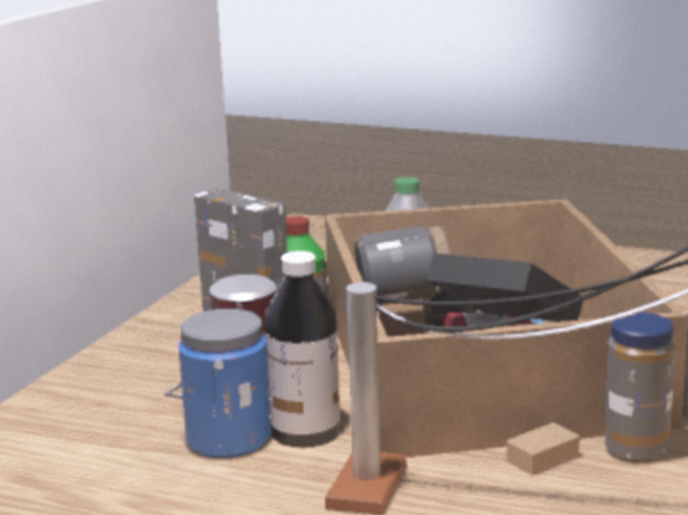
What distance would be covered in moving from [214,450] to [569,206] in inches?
22.37

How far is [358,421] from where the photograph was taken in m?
1.14

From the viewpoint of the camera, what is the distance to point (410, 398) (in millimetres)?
1205

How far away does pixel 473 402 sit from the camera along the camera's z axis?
121.6 cm

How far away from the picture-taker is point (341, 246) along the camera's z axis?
1444 mm

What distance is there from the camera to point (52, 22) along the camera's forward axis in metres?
1.57

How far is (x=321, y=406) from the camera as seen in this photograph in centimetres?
124.3

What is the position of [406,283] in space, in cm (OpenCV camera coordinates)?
(6.9, 2.9, 143.5)

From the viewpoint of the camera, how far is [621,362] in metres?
1.17

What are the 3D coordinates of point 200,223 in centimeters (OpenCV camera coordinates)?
(-15.6, -3.7, 145.8)

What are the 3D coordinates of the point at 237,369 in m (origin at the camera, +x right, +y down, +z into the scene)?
(-0.097, 0.103, 1.209)

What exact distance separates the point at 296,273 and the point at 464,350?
170mm

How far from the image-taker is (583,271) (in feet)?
4.96

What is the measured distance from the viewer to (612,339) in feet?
3.88
